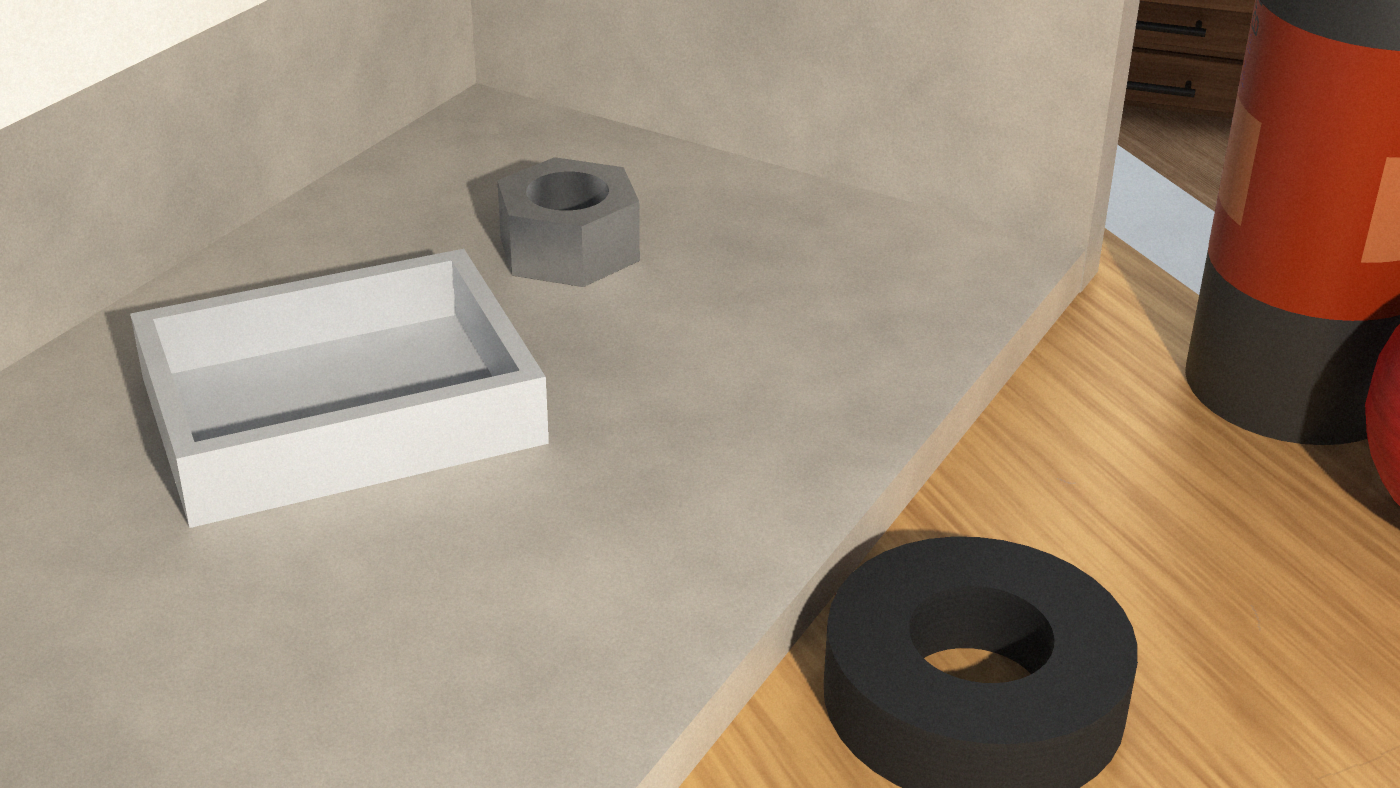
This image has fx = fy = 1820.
Seen from the camera, of the tray at (332, 369) and point (1120, 163) the further one is point (1120, 163).
The depth of point (1043, 249) is 55.3 cm.
Between the nut at (570, 234) and point (475, 491), the one that lies farther from the camera is the nut at (570, 234).
